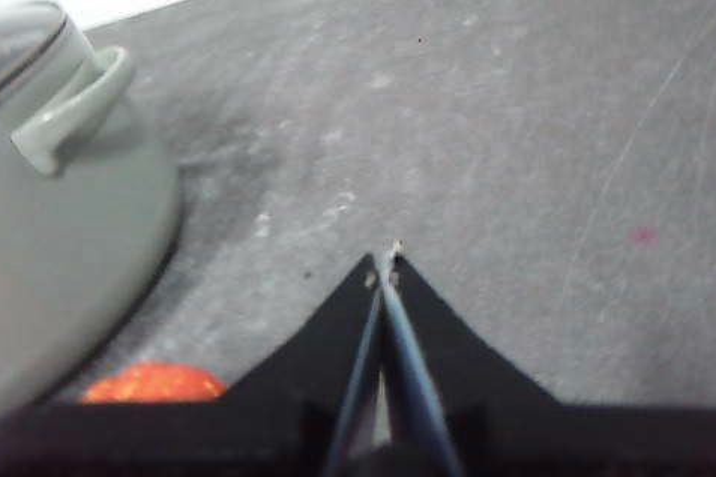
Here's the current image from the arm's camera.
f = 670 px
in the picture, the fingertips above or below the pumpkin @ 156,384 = Above.
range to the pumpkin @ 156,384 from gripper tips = 5.7 inches.
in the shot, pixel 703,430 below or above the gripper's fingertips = Below.
